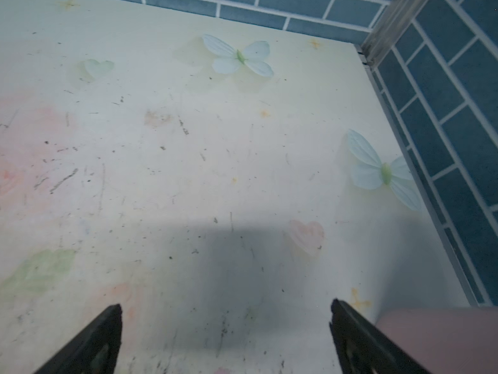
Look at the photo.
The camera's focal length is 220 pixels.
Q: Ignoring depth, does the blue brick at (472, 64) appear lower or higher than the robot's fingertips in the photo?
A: Higher.
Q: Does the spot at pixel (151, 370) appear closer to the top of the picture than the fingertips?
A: No.
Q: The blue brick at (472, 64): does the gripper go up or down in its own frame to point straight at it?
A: Up.
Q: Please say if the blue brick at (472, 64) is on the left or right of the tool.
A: Right.
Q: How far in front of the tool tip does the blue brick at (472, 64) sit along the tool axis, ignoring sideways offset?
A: 10.7in.
